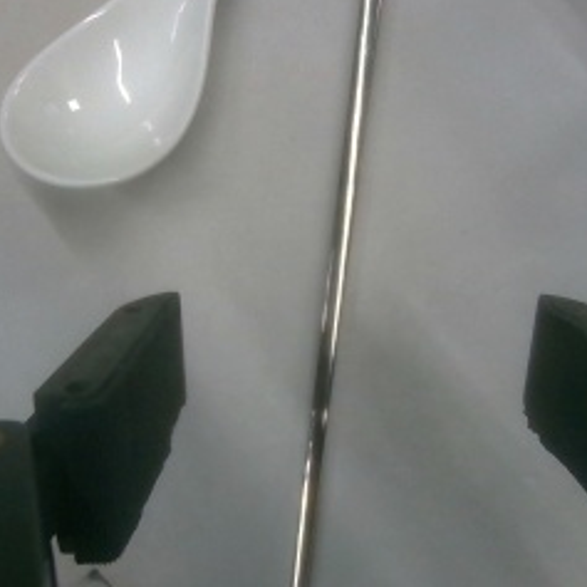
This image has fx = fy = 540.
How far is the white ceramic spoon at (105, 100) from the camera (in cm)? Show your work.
Real size ≈ 5.9 cm
Edge pixels: (19, 164), (211, 24)
Apparent size = √((211 - 19)² + (164 - 24)²) = 238 px
Distance = focal length · real size / apparent size = 540 · 5.9 / 238 = 13.4 cm
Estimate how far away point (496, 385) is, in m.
0.140
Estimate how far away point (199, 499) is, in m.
0.138
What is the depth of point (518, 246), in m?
0.143
